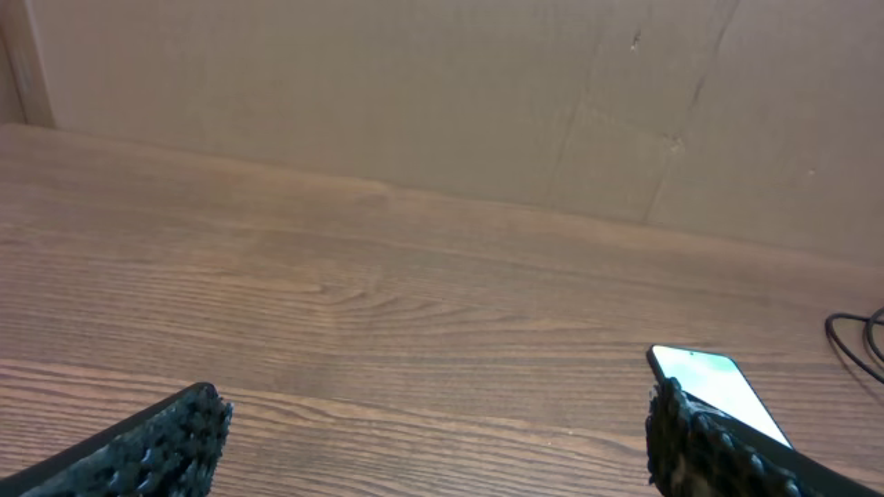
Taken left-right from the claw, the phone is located 9 inches right.
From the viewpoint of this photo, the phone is 14 inches away.
